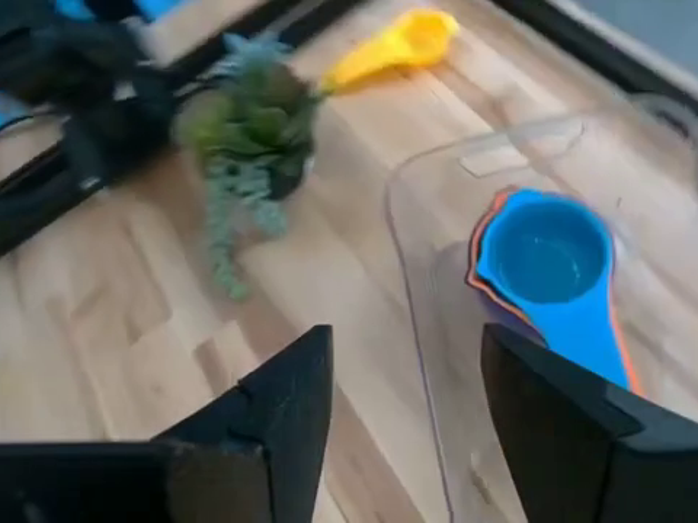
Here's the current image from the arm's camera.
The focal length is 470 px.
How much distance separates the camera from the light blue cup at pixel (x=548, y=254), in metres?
Estimated at 0.310 m.
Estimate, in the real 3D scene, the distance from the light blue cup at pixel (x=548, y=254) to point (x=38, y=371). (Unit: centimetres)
It's about 43.2 cm.
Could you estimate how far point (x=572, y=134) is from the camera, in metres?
Approximately 0.374 m.
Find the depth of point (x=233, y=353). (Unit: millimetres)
I'd estimate 377 mm.
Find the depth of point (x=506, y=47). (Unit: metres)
Looks like 0.426 m.
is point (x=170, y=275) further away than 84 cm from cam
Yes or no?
No.
